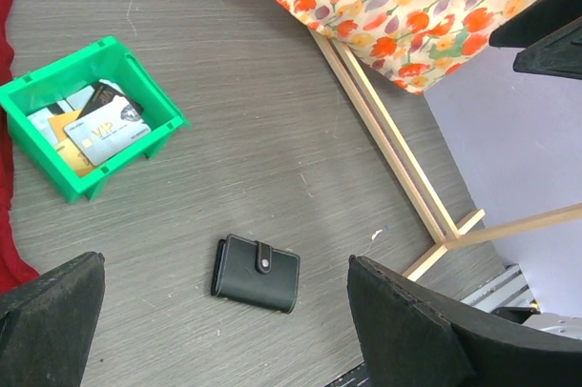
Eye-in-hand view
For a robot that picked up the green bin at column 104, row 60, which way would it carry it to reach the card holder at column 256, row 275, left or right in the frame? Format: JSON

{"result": "right"}

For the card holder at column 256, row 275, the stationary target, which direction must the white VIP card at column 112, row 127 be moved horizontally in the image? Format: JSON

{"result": "right"}

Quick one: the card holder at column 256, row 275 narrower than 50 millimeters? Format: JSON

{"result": false}

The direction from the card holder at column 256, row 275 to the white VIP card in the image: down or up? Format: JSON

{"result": "up"}

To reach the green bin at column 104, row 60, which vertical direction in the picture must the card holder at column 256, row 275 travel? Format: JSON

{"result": "up"}

